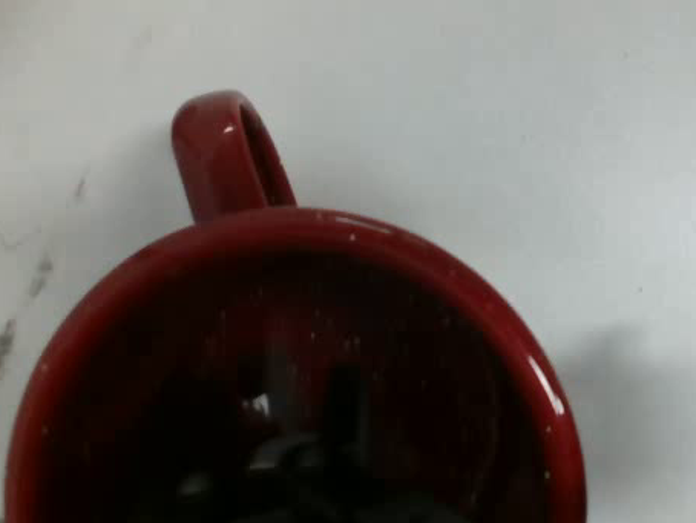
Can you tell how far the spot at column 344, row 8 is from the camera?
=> Around 24.3 cm.
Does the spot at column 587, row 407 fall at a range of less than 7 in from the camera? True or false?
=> false
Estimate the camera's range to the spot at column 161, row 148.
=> I'd say 24.7 cm.
